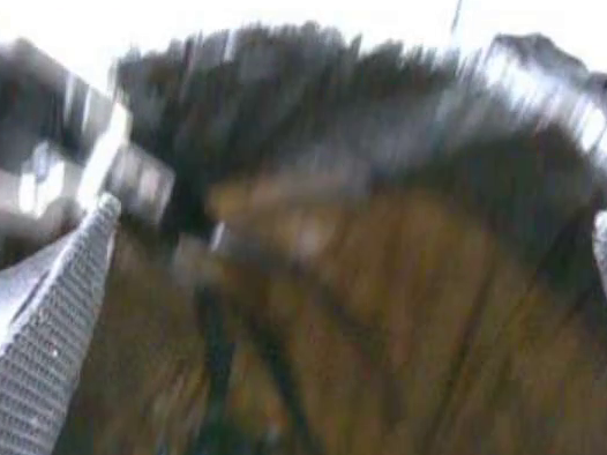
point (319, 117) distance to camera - 0.197 m
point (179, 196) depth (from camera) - 0.209 m
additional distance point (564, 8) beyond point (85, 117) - 1.025 m
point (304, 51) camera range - 0.186 m
